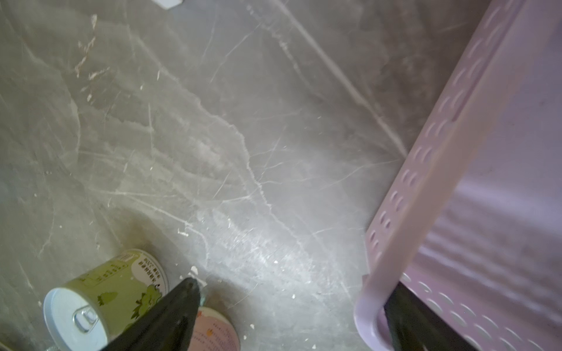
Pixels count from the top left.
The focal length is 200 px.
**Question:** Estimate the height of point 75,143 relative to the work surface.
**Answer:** around 0.0 inches

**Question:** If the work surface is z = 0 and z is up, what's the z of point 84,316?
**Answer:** around 2.3 inches

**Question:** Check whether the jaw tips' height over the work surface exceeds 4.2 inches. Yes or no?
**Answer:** no

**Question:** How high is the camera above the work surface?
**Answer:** around 6.4 inches

